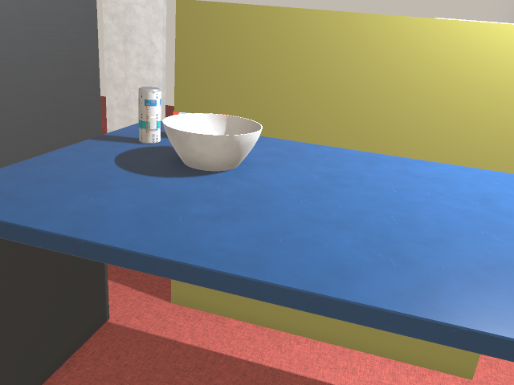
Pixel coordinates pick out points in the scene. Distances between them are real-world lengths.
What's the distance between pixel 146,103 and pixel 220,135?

28.7 cm

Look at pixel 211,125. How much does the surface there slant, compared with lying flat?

67 deg

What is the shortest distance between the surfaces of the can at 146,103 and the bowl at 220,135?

8.0 cm

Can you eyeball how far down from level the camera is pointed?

21 deg

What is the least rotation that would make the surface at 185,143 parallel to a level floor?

66 deg

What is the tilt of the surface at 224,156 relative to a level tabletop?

60 deg

